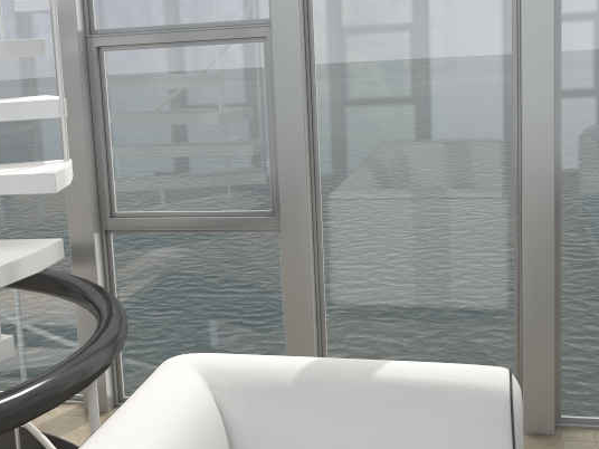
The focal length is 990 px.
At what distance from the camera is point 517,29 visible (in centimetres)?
370

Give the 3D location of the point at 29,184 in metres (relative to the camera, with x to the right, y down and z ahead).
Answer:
(-0.80, -0.12, 2.87)

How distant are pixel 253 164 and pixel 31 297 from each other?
1.19 m

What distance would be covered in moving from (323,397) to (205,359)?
36 centimetres

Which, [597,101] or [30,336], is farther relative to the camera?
[30,336]

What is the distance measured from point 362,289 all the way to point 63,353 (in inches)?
54.2

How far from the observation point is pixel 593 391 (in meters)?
3.94

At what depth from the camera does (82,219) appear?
13.4 ft

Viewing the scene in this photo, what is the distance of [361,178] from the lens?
3951 mm

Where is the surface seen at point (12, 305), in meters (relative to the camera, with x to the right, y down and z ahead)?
(-1.28, 0.36, 4.36)

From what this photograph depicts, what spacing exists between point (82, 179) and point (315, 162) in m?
0.97

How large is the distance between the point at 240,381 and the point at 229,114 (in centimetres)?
168

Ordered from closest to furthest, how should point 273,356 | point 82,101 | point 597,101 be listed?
1. point 273,356
2. point 597,101
3. point 82,101

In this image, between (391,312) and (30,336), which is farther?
(30,336)

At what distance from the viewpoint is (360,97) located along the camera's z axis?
389 centimetres

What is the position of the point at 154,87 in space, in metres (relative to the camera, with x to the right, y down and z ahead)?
(-0.60, -0.56, 4.04)

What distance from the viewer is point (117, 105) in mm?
4085

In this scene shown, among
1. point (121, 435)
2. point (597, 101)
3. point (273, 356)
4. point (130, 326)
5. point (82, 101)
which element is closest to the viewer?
point (121, 435)

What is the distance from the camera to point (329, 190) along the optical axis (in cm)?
398

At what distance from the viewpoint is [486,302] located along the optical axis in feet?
13.0

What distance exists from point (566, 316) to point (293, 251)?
1.07 meters

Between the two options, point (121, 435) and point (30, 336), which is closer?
point (121, 435)

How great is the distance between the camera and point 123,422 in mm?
2223
